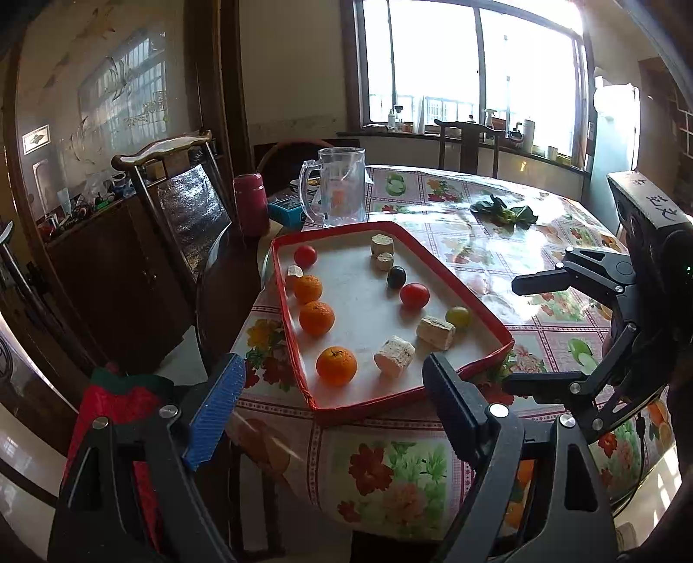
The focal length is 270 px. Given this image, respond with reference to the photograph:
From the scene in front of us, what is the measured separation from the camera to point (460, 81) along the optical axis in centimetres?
128.7

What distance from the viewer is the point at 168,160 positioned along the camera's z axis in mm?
591

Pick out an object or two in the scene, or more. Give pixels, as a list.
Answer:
- red-rimmed white tray (464, 371)

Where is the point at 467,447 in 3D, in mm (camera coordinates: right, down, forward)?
(42, 51, 65)

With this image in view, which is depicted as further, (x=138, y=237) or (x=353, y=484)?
(x=138, y=237)

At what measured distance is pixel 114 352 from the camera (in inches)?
32.76

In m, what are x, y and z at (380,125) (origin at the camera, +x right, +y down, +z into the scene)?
(0.327, -1.085, 1.573)

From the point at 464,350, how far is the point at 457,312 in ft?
0.14

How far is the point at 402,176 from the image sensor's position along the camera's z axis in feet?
2.02

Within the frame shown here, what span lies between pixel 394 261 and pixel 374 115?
1.72 m

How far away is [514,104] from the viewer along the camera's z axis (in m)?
1.22

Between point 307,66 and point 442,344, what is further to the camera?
point 307,66

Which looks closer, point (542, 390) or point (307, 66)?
point (542, 390)

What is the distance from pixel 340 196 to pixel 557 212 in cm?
61.0

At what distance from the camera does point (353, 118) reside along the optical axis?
61.31 inches

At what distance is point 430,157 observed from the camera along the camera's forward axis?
1524mm

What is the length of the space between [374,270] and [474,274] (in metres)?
0.15

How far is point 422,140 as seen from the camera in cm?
149.0
